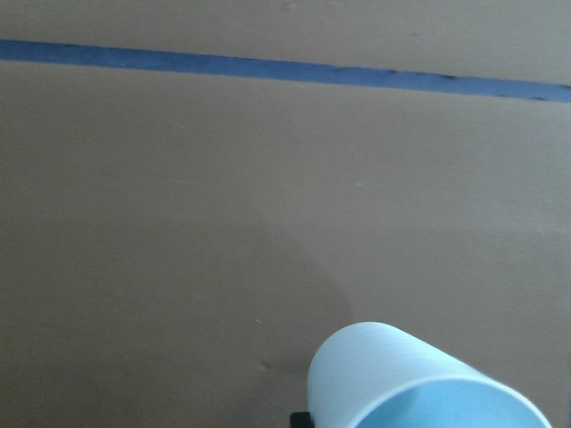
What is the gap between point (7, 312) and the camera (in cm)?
20.8

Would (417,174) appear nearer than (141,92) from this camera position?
No

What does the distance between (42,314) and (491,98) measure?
26.7 cm

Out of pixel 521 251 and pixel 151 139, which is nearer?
pixel 151 139

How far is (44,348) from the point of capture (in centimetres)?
21.2

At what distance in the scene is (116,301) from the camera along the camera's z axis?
21.5 centimetres

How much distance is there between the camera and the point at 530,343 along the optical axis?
0.809 ft

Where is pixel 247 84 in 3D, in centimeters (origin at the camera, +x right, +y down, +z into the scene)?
(-2.0, -6.9, 21.6)

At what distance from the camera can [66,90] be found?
8.09 inches

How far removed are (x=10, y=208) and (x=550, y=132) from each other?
29.5 centimetres

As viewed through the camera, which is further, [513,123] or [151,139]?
[513,123]

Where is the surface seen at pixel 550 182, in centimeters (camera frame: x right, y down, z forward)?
(15.4, -2.0, 24.1)

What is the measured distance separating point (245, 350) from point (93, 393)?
0.082m

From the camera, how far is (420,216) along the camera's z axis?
0.233 meters

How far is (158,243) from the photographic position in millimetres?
216

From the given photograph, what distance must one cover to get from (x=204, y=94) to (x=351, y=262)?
119mm

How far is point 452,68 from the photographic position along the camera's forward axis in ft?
0.753

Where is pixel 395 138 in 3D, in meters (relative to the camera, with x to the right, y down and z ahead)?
(0.060, -0.043, 0.228)

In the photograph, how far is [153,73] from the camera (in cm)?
21.0

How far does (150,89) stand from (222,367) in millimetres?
151

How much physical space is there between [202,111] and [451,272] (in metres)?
0.164
